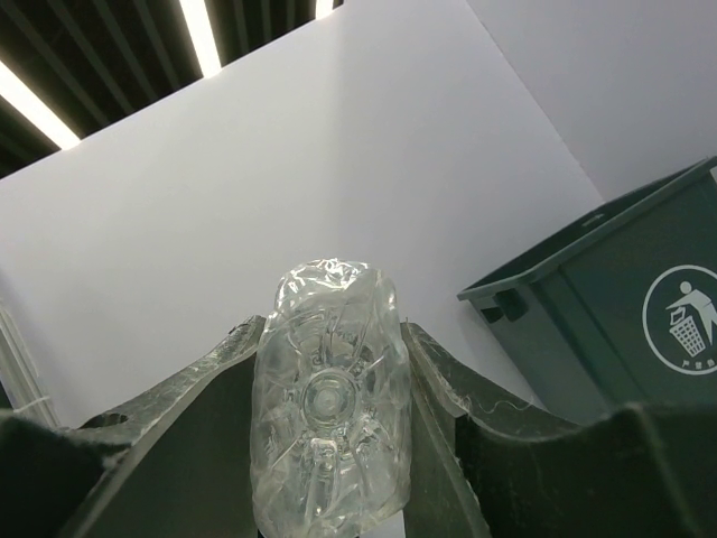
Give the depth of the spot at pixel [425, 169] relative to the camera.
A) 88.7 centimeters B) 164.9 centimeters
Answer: A) 88.7 centimeters
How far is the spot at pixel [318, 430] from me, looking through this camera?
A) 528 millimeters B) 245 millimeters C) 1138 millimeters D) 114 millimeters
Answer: D) 114 millimeters
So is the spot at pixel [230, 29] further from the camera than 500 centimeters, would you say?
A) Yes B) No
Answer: B) No
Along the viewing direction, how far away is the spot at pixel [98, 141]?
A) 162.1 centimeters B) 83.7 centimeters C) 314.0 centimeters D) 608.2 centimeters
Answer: B) 83.7 centimeters
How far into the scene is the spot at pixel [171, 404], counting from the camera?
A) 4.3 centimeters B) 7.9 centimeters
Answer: B) 7.9 centimeters
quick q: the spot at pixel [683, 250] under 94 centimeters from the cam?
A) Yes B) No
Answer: A) Yes
